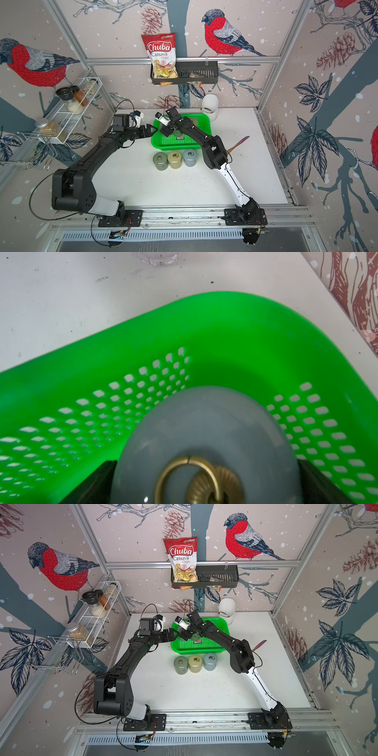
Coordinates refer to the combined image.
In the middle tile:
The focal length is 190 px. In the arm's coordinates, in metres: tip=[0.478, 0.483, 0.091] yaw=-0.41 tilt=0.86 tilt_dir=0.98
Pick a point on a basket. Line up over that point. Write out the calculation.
Basket: pixel (226, 323)
Spot straight below the gripper: (205, 470)
Offset right in the picture ≈ 0.006 m
Offset up in the picture ≈ 0.065 m
Picture right, in the arm's axes = (cos(yaw), sin(yaw)) = (cos(-0.41), sin(-0.41)) = (0.917, -0.399)
Picture up, in the arm's axes = (-sin(yaw), cos(yaw)) = (0.399, 0.917)
Move = offset right × picture right + offset up × picture up = 0.006 × (0.917, -0.399) + 0.065 × (0.399, 0.917) = (0.031, 0.057) m
New position = tip + move = (0.478, 0.483) + (0.031, 0.057) = (0.509, 0.540) m
Length of the move = √(0.031² + 0.057²) = 0.065 m
Lined up before moving (within 0.02 m)? 0.065 ≥ 0.02, so no
